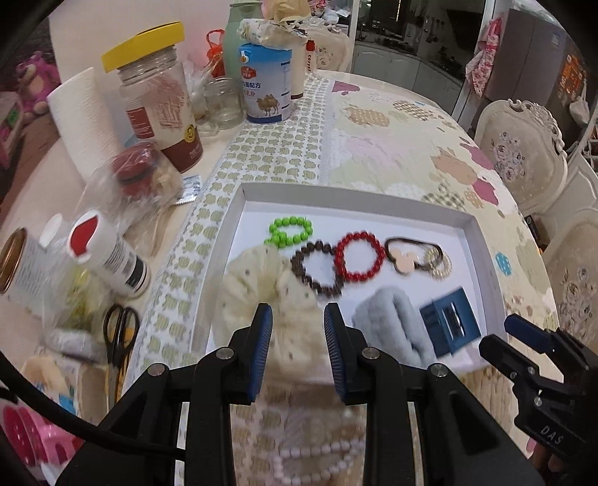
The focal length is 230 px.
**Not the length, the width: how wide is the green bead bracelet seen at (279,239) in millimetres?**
49

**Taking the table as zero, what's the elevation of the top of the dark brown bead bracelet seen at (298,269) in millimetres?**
33

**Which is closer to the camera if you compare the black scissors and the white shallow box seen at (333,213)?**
black scissors

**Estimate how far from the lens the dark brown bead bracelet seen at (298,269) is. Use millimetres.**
212

